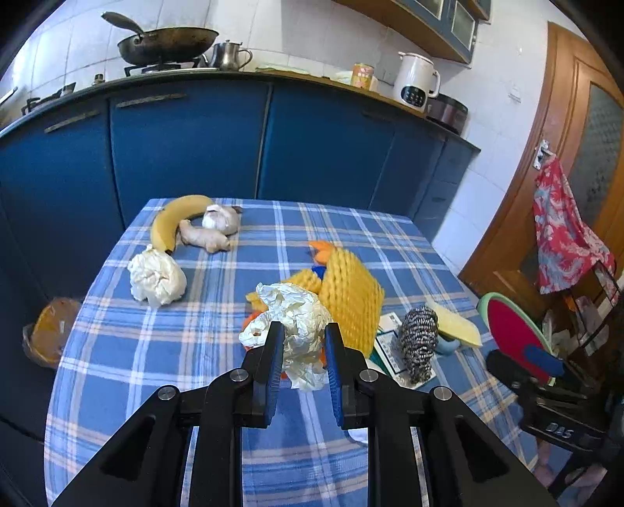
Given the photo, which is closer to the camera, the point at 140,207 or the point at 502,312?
the point at 502,312

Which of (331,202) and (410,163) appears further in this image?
(410,163)

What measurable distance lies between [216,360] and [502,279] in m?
1.51

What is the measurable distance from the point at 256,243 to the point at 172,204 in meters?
0.14

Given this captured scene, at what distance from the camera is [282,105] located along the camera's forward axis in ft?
1.63

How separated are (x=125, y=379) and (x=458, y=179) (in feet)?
5.17

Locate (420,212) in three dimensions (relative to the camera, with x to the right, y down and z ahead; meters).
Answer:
(0.607, -0.288, 1.159)

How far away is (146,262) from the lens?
0.684 ft

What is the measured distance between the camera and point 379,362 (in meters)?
0.20

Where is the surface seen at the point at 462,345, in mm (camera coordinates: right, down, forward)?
(207, 105, 257)

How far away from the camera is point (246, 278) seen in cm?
28.1

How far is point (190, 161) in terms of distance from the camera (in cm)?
48.5

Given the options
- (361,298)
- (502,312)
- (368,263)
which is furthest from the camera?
(502,312)

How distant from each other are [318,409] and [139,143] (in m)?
0.58

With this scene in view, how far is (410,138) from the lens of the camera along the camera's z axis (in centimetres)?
76.7

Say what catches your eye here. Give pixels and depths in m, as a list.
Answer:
- crumpled white paper wad [296,316]: 0.125 m
- blue checked table [129,359]: 0.169 m
- steel scourer [419,339]: 0.191 m
- banana [172,222]: 0.297 m

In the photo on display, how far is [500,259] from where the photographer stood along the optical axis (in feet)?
3.46

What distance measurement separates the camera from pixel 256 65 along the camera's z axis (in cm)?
73.5
